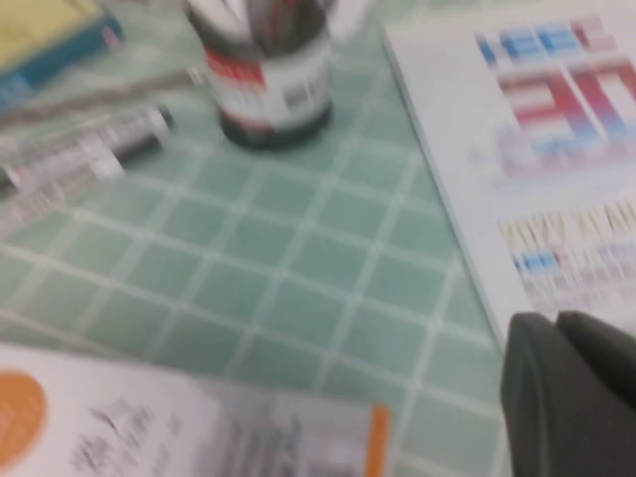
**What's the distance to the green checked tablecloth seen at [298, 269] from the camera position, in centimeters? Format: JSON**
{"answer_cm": 35.9}

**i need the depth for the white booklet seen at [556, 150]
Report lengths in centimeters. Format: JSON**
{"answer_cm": 38.0}

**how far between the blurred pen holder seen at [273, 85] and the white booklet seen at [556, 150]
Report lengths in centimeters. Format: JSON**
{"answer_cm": 18.2}

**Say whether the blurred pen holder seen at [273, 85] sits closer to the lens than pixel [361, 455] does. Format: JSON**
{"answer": false}

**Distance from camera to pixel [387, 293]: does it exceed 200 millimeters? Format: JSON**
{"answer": true}

